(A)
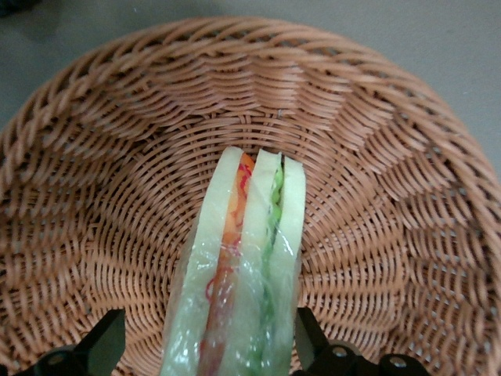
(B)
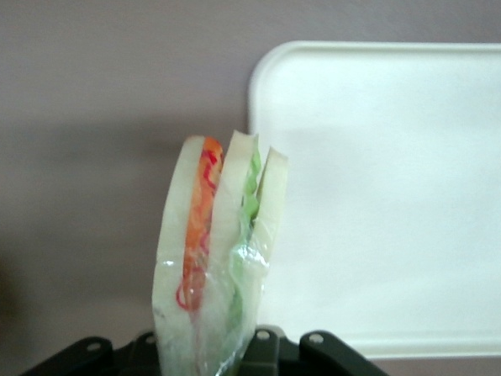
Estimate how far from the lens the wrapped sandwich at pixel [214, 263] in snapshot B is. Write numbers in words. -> Twelve centimetres.
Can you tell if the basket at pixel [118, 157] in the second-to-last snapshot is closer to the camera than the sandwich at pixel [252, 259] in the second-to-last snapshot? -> No.
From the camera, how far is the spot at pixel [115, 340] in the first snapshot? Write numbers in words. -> Thirteen centimetres.
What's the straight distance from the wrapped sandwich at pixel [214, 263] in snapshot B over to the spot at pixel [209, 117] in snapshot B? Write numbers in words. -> Fifteen centimetres.
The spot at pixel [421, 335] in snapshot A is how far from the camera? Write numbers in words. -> Nineteen centimetres.
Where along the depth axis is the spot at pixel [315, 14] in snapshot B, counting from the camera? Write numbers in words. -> Twenty-two centimetres.
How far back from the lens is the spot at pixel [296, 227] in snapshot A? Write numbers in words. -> Fifteen centimetres.
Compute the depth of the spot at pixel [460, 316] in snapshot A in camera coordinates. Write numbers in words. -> Seventeen centimetres.
